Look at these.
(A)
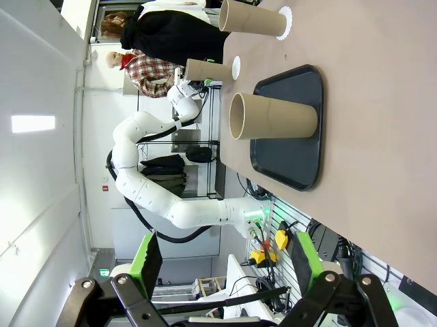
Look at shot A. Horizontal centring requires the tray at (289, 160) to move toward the left.
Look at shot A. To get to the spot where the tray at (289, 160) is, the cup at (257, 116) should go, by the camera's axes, 10.0 centimeters right, 6.8 centimeters down and 15.8 centimeters forward.
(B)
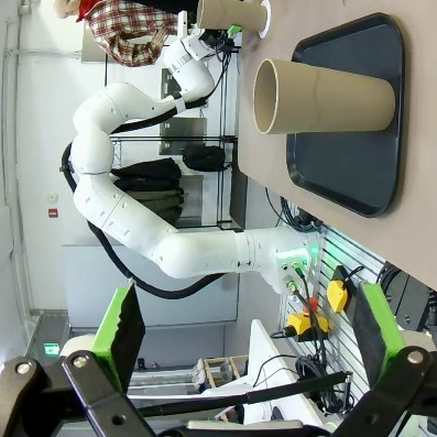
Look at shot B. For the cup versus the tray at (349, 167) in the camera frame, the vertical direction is up.
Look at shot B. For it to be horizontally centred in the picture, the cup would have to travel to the left.
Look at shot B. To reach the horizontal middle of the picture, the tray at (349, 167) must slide left.
